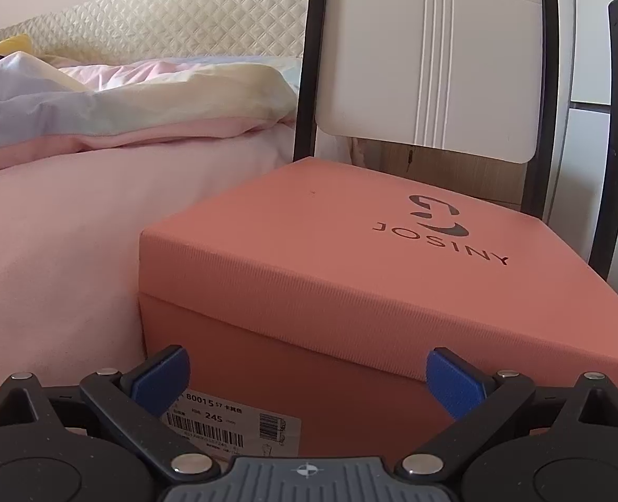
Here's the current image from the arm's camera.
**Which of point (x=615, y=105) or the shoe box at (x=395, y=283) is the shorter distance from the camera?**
shoe box at (x=395, y=283)

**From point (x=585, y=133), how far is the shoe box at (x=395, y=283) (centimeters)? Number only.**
131.6

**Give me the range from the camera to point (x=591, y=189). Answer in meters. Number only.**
0.993

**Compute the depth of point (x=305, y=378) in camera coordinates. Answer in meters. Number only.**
0.178

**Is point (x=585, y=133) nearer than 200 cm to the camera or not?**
yes

